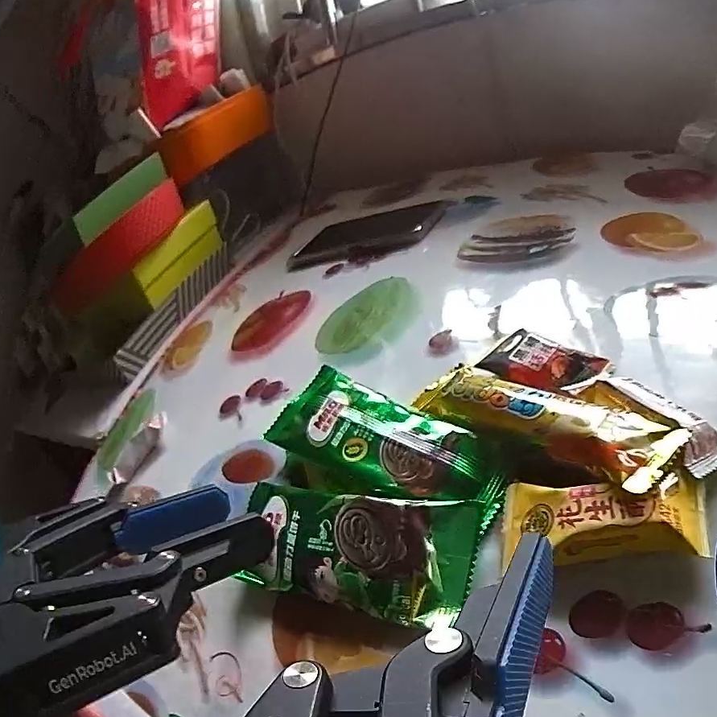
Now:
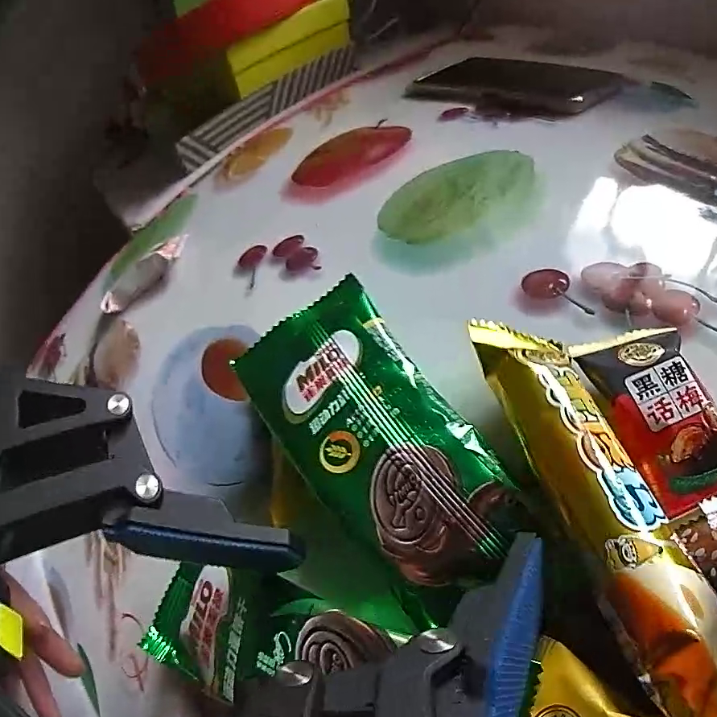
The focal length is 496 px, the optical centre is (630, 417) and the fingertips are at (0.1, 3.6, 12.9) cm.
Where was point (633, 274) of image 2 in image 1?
[494, 314]
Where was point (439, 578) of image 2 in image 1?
[435, 489]
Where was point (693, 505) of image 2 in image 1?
[572, 386]
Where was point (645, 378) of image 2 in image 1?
[518, 351]
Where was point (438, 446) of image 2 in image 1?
[412, 426]
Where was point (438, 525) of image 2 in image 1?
[426, 462]
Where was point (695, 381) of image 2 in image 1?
[545, 340]
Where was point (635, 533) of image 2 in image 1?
[541, 414]
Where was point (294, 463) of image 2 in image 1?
[324, 467]
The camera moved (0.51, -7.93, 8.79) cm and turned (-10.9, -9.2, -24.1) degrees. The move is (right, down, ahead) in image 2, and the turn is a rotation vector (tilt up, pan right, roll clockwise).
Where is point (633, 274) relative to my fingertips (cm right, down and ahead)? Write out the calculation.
In image 1: (494, 314)
Lens distortion: small
Corrected for the turn = (494, 314) rotated by (10.9, 9.2, 24.1) degrees = (644, 183)
Parallax in y = 183 - 274 = -91 px
Pixels from centre = 183 - 417 = -234 px
Depth = (focal length * move down - pixels from centre * move ahead) / parallax = (496 * (-7.93) - (-234) * 8.79) / (-91) = (-3933.28 - (-2056.86)) / (-91) = -1876.42 / (-91) = 20.6 cm
Right of the camera ~ 0.2 cm
Down from the camera ~ -6.1 cm
From the fingertips = (right, down, depth) - fingertips = (0.2, -6.1, 20.6) - (0.1, 3.6, 12.9) = (0.1, -9.7, 7.7) cm
Between the fingers? no
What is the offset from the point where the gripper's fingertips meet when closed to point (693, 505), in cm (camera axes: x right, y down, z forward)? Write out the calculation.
In image 1: (572, 386)
Lens distortion: small
Corrected for the turn = (572, 386) rotated by (10.9, 9.2, 24.1) degrees = (688, 287)
Parallax in y = 287 - 505 = -218 px
Pixels from centre = 287 - 417 = -130 px
Depth = (focal length * move down - pixels from centre * move ahead) / parallax = (496 * (-7.93) - (-130) * 8.79) / (-218) = (-3933.28 - (-1142.7)) / (-218) = -2790.58 / (-218) = 12.8 cm
Right of the camera = (x - centre x) * depth / focal length = (693 - 630) * 12.8 / 496 = 1.6 cm
Down from the camera = (y - centre y) * depth / focal length = (505 - 417) * 12.8 / 496 = 2.3 cm
From the fingertips = (right, down, depth) - fingertips = (1.6, 2.3, 12.8) - (0.1, 3.6, 12.9) = (1.5, -1.3, -0.1) cm
Between the fingers? maybe
